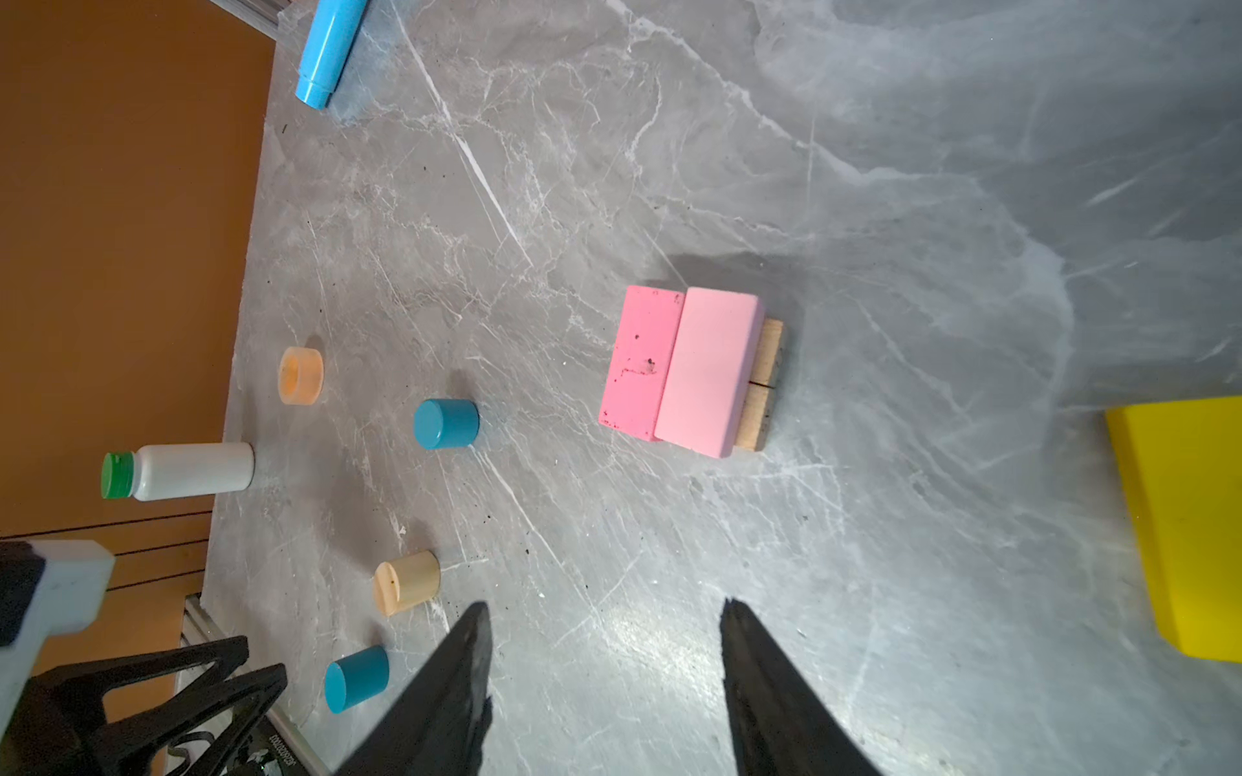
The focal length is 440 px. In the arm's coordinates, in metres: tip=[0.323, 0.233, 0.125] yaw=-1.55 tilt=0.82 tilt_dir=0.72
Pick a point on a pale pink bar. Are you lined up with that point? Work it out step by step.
Pale pink bar: pixel (722, 316)
Going straight down, the gripper lands at: (750, 531)
Error right in the image: about 0.002 m
Error up in the image: about 0.081 m
Image right, in the arm's axes = (cos(yaw), sin(yaw)) = (cos(-1.55), sin(-1.55)) = (0.021, -1.000)
Image up, in the arm's axes = (-sin(yaw), cos(yaw)) = (1.000, 0.021)
Move = error right * image right + error up * image up = 0.002 * (0.021, -1.000) + 0.081 * (1.000, 0.021) = (0.081, 0.000) m
New position = tip + move = (0.323, 0.233) + (0.081, 0.000) = (0.404, 0.233) m
Length of the move = sqrt(0.081^2 + 0.000^2) = 0.081 m
Lined up (within 0.02 m)? 0.081 >= 0.02, so no
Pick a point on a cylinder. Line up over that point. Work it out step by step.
Cylinder: pixel (403, 586)
Going straight down, the gripper lands at: (750, 531)
Error right in the image: about -0.208 m
Error up in the image: about -0.048 m
Image right, in the arm's axes = (cos(yaw), sin(yaw)) = (cos(-1.55), sin(-1.55)) = (0.021, -1.000)
Image up, in the arm's axes = (-sin(yaw), cos(yaw)) = (1.000, 0.021)
Move = error right * image right + error up * image up = -0.208 * (0.021, -1.000) + (-0.048) * (1.000, 0.021) = (-0.052, 0.207) m
New position = tip + move = (0.323, 0.233) + (-0.052, 0.207) = (0.271, 0.440) m
Length of the move = sqrt((-0.052)^2 + 0.207^2) = 0.213 m
Lined up before moving (within 0.02 m)? 0.213 >= 0.02, so no
